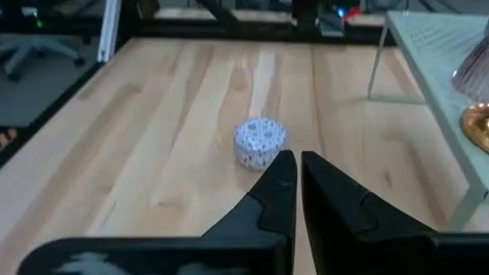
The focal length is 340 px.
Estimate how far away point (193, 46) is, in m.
0.65
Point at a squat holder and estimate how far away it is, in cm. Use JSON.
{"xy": [258, 143], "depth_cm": 36.4}
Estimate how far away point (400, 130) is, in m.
0.45
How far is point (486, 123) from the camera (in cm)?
22.8
